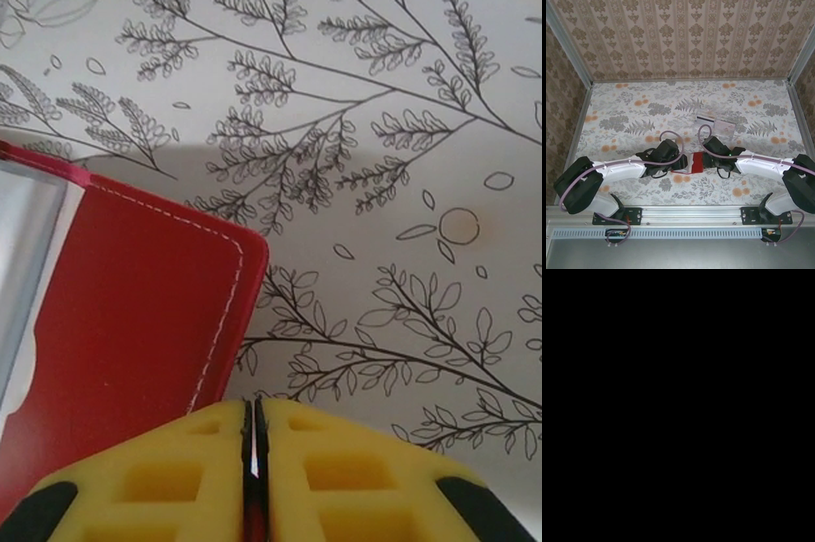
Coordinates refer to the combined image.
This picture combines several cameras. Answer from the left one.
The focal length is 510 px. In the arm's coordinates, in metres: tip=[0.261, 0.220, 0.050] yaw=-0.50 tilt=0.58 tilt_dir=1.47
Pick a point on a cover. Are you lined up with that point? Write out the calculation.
Cover: at (140, 333)
Spot straight below the gripper: (288, 381)
Error right in the image ≈ -0.037 m
Error up in the image ≈ 0.013 m
Image right, in the arm's axes = (cos(yaw), sin(yaw)) = (cos(-0.50), sin(-0.50)) = (0.878, -0.479)
Image up, in the arm's axes = (-sin(yaw), cos(yaw)) = (0.479, 0.878)
Move = error right × image right + error up × image up = -0.037 × (0.878, -0.479) + 0.013 × (0.479, 0.878) = (-0.026, 0.029) m
New position = tip + move = (0.261, 0.220) + (-0.026, 0.029) = (0.235, 0.249) m
Distance to move = √((-0.026)² + 0.029²) = 0.039 m
Lined up (within 0.02 m)? 0.039 ≥ 0.02, so no
